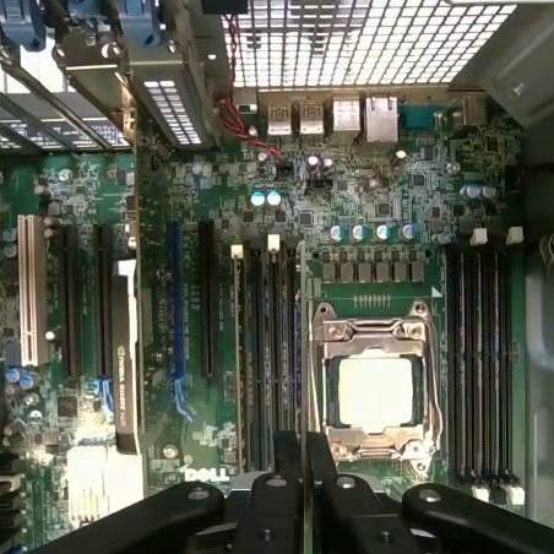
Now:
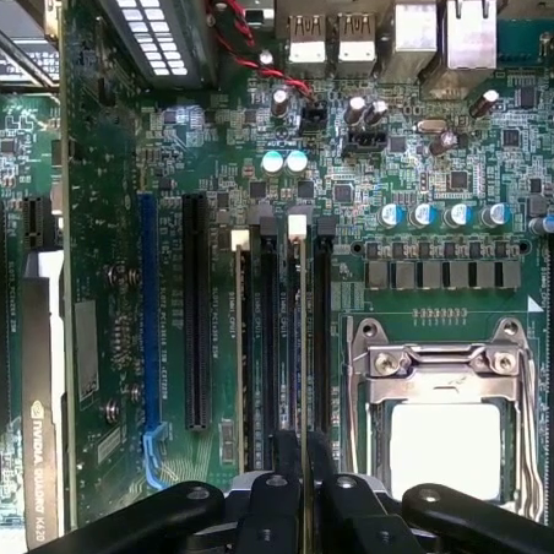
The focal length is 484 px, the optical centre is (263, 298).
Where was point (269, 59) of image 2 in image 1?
[254, 132]
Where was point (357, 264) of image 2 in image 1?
[315, 266]
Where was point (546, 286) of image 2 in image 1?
[444, 279]
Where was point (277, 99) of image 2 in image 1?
[260, 158]
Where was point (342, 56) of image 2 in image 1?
[302, 131]
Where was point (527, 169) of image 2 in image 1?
[430, 201]
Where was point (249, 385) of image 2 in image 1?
[244, 348]
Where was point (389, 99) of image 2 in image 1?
[335, 155]
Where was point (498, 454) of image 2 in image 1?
[411, 392]
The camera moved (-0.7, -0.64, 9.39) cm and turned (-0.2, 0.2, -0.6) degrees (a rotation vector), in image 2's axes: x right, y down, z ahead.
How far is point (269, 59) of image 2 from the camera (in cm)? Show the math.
Same point in image 1: (254, 132)
Lens distortion: small
Corrected for the turn = (254, 132) rotated by (0.2, -0.2, 0.6) degrees = (254, 130)
Parallax in y = 130 - 59 = 71 px
Pixels from centre = 130 - 298 = -168 px
Depth = (focal length * move down - pixels from centre * move ahead) / parallax = (484 * (-0.64) - (-168) * 9.39) / 71 = (-309.76 - (-1577.52)) / 71 = 1267.76 / 71 = 17.9 cm
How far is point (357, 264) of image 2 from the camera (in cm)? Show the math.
Same point in image 1: (315, 266)
Lens distortion: small
Corrected for the turn = (315, 266) rotated by (0.2, -0.2, 0.6) degrees = (314, 265)
Parallax in x = 314 - 357 = -43 px
Pixels from centre = 314 - 263 = 51 px
Depth = (focal length * move right - pixels from centre * move ahead) / parallax = (484 * (-0.7) - 51 * 9.39) / (-43) = (-338.8 - 478.89) / (-43) = -817.69 / (-43) = 19.0 cm
